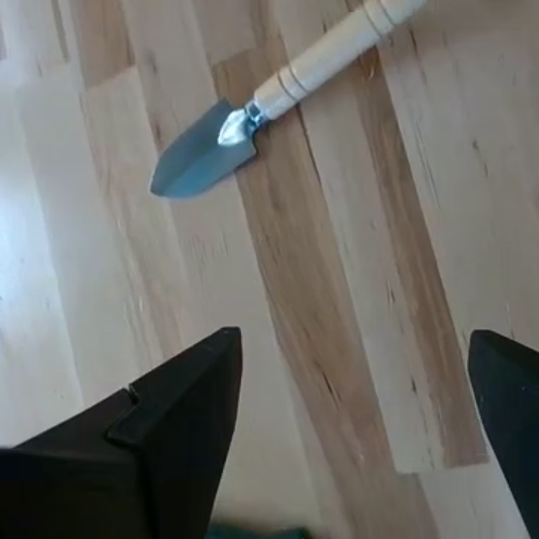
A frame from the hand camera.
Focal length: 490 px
Does a tool sliding straight from the light wooden handle at 348,38 to the wooden-handled trowel at 211,148 move toward the image's right edge?
=> no
Measuring how far the light wooden handle at 348,38 is from the wooden-handled trowel at 211,148, with the tape's end hooked on the wooden-handled trowel at 211,148, which way does the tape run across the photo: right or left?
=> right
